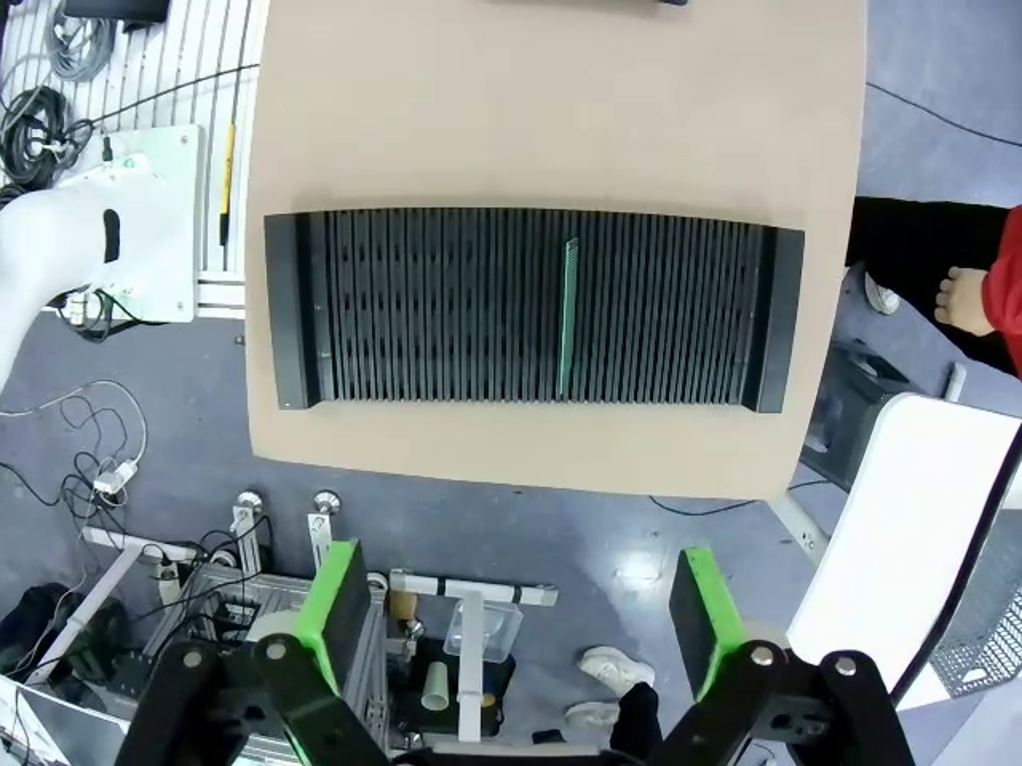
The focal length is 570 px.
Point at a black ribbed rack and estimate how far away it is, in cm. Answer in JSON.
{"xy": [415, 307], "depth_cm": 50.4}
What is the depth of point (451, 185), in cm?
48.6
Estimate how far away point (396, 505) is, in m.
1.606
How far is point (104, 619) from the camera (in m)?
1.742
